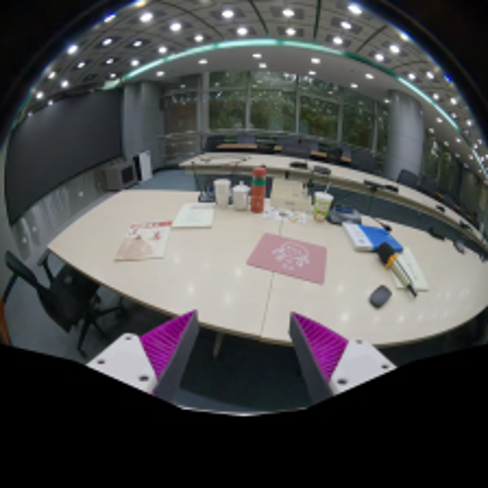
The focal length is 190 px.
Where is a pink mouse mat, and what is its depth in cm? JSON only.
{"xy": [286, 258], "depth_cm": 65.1}
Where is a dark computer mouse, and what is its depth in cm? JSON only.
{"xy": [380, 297], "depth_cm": 46.2}
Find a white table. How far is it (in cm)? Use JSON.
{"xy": [218, 273], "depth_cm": 58.6}
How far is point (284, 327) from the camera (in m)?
0.428
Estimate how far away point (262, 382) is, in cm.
87.4
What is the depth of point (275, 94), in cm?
400.6
